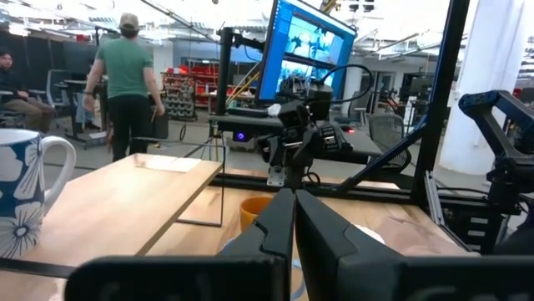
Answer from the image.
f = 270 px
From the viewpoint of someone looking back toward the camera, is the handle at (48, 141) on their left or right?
Right
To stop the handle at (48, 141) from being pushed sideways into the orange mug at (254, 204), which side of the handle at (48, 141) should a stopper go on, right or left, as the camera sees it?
Right
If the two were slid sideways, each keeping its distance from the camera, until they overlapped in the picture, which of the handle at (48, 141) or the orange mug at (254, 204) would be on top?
The handle
